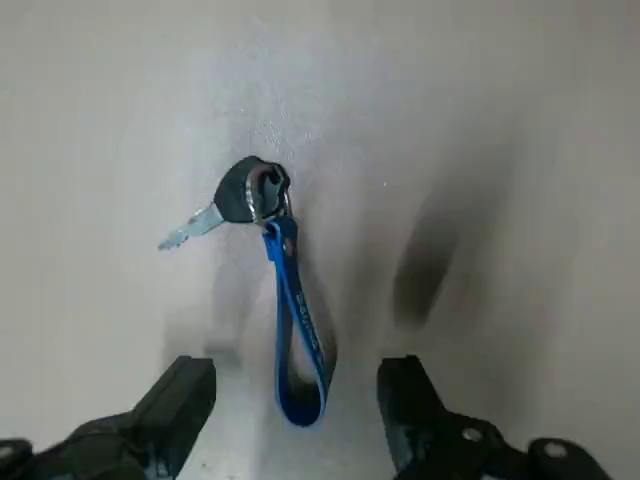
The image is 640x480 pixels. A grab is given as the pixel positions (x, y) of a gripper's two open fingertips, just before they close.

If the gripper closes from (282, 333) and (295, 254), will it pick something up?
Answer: No

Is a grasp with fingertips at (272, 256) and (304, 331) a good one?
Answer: No

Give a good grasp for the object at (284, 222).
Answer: [[248, 301], [329, 286]]

